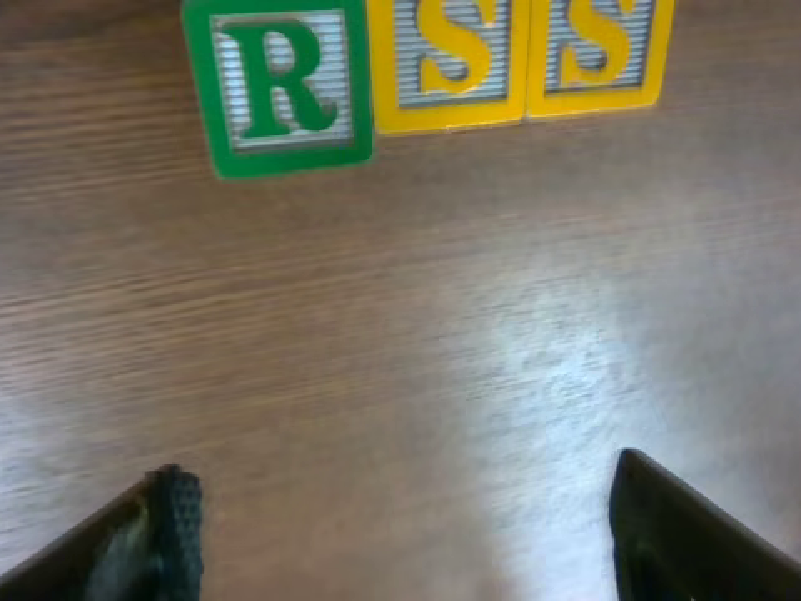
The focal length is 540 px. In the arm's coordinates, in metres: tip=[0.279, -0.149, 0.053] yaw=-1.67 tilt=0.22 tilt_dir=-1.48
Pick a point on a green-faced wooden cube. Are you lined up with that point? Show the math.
Green-faced wooden cube: pixel (279, 52)
Going straight down, the gripper lands at: (335, 330)
Error right in the image ≈ -0.012 m
Error up in the image ≈ 0.070 m
Image right, in the arm's axes = (cos(yaw), sin(yaw)) = (cos(-1.67), sin(-1.67)) = (-0.099, -0.995)
Image up, in the arm's axes = (-sin(yaw), cos(yaw)) = (0.995, -0.099)
Move = error right × image right + error up × image up = -0.012 × (-0.099, -0.995) + 0.070 × (0.995, -0.099) = (0.071, 0.005) m
New position = tip + move = (0.279, -0.149) + (0.071, 0.005) = (0.350, -0.144) m
Distance to move = √(0.071² + 0.005²) = 0.071 m
Lined up (within 0.02 m)? 0.071 ≥ 0.02, so no
